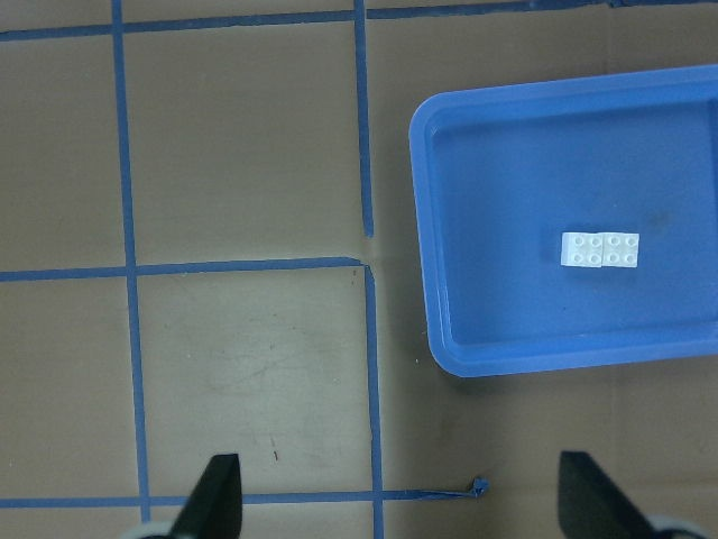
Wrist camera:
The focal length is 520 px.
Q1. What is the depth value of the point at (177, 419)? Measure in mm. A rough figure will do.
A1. In this image, the depth of the point at (177, 419) is roughly 528 millimeters.

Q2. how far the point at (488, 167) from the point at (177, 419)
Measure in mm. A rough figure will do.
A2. The distance separating the point at (488, 167) and the point at (177, 419) is roughly 399 millimeters.

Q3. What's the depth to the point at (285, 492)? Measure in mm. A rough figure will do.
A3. The point at (285, 492) lies at roughly 529 millimeters from the camera.

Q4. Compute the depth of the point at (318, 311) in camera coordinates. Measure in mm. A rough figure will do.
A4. The distance from the camera to the point at (318, 311) comes out to 519 millimeters.

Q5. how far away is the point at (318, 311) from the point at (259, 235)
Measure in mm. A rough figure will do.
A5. The distance from the point at (259, 235) to the point at (318, 311) is 95 millimeters.

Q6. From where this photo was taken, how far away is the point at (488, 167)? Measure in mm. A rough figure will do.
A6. By my estimate, the point at (488, 167) is 505 millimeters from the camera.

